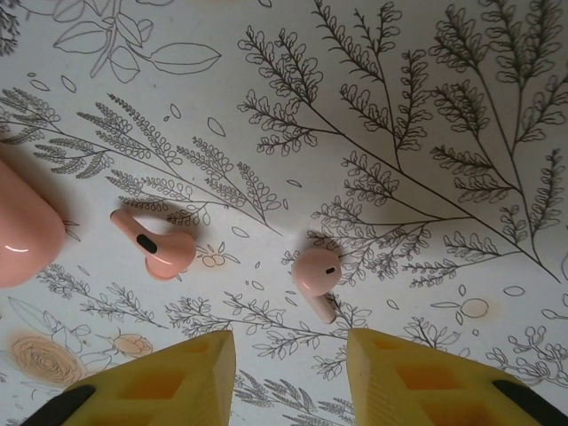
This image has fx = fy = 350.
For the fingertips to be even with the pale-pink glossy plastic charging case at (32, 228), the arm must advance 33mm.
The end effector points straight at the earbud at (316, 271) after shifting 9mm to the right and 5mm up.
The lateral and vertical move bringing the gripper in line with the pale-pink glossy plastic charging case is 86mm to the left and 18mm up.
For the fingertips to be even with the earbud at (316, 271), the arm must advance 27mm.
